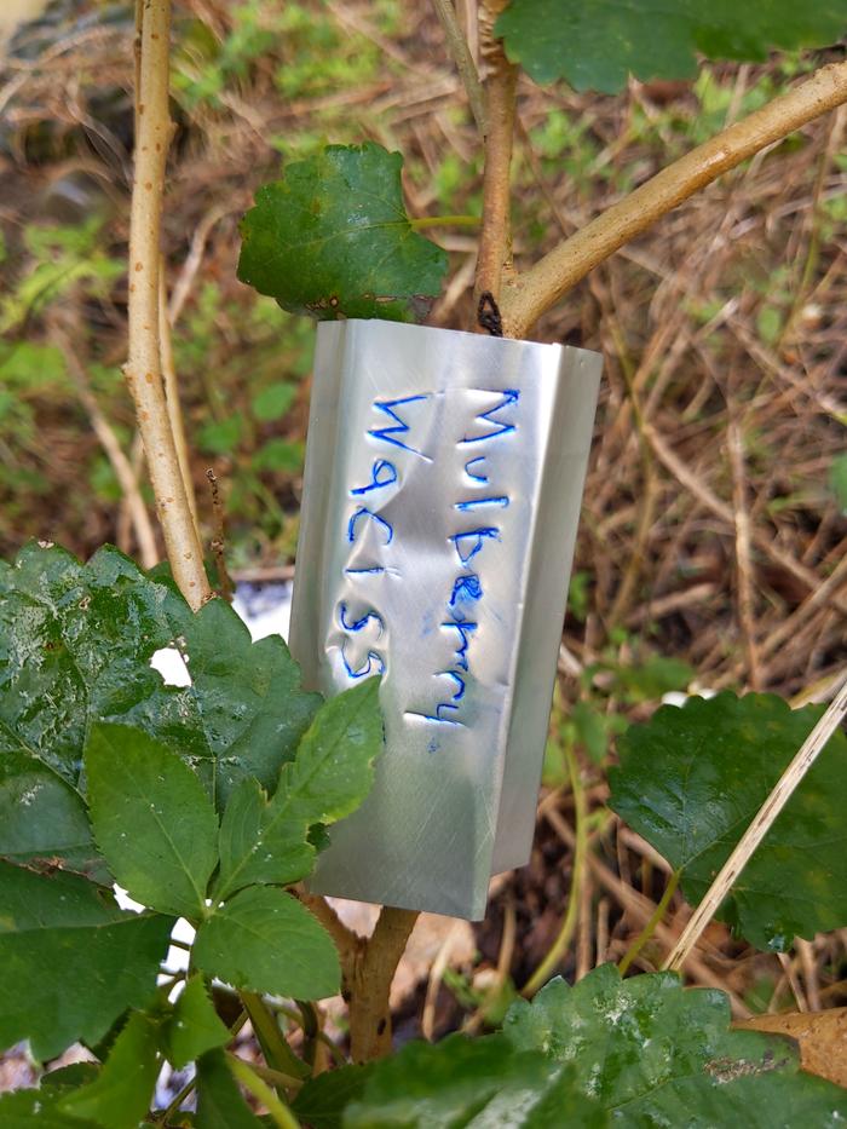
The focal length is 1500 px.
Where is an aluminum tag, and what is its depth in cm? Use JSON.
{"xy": [441, 592], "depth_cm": 22.6}
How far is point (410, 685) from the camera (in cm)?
22.8
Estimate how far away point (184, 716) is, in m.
0.23
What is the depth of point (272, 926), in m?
0.20
